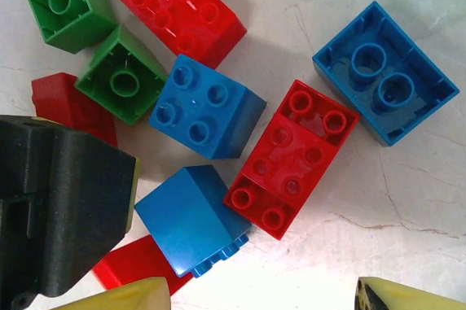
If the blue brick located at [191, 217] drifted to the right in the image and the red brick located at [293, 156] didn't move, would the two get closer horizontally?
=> Yes.
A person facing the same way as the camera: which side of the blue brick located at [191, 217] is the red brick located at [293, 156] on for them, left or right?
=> Right.
